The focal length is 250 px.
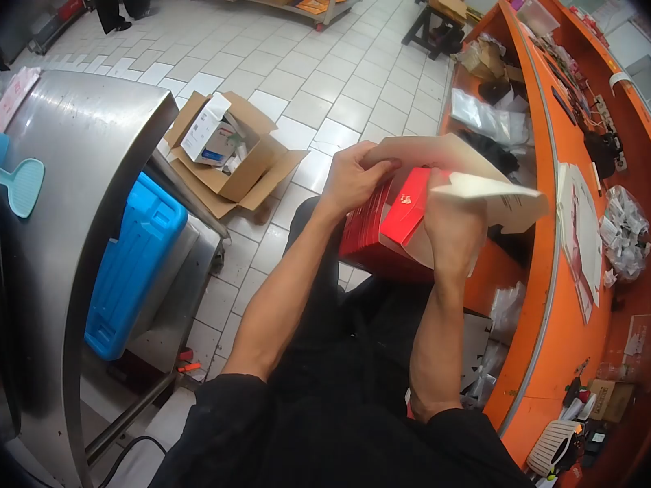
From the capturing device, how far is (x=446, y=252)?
9.91 inches

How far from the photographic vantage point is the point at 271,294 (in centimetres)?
32.0

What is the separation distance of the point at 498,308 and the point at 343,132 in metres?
1.15

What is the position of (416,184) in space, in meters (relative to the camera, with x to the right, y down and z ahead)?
(0.127, -0.083, 0.328)

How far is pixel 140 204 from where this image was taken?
1.751 feet

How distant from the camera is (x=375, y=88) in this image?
1255mm

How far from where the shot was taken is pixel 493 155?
1.10 meters

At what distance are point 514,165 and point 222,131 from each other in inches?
60.95

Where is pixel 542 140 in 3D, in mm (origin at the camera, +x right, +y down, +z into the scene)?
(581, -272, 435)

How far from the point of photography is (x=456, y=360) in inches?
10.61

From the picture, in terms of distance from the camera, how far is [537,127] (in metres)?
0.46

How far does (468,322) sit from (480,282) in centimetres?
17.5

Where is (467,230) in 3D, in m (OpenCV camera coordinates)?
(0.157, -0.014, 0.246)

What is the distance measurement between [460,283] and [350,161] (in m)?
0.22

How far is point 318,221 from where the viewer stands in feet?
1.10

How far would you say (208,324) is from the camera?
858mm
